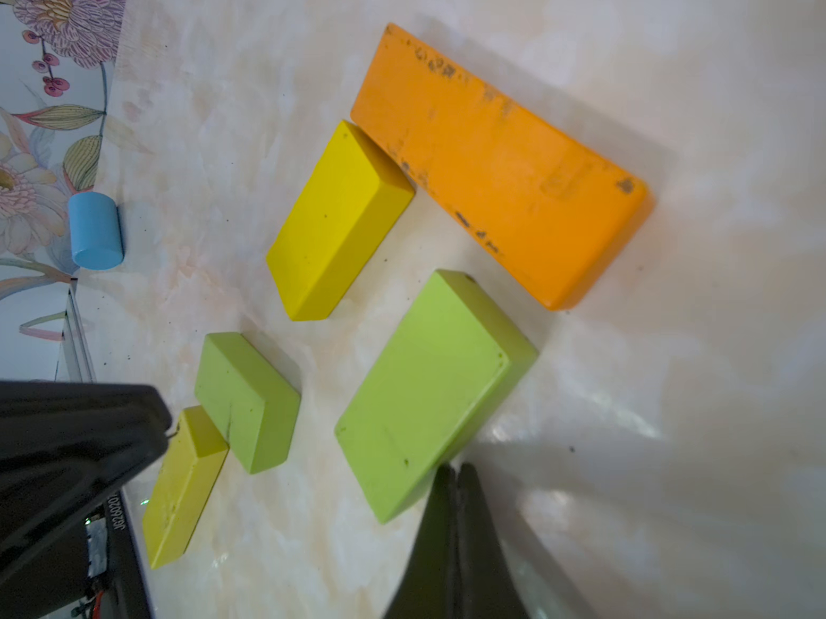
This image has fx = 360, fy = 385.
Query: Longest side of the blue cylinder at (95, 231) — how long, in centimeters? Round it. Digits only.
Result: 6
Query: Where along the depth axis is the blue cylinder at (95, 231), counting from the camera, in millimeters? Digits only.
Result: 287
